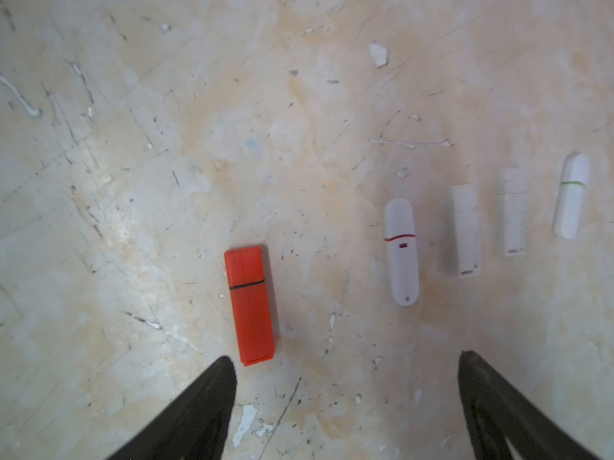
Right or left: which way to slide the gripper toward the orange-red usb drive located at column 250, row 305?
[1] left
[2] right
1
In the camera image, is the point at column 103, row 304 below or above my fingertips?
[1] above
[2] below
1
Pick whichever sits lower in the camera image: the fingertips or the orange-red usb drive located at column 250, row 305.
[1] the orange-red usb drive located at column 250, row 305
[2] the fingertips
2
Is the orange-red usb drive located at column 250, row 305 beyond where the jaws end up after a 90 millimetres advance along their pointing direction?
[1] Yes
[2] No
2
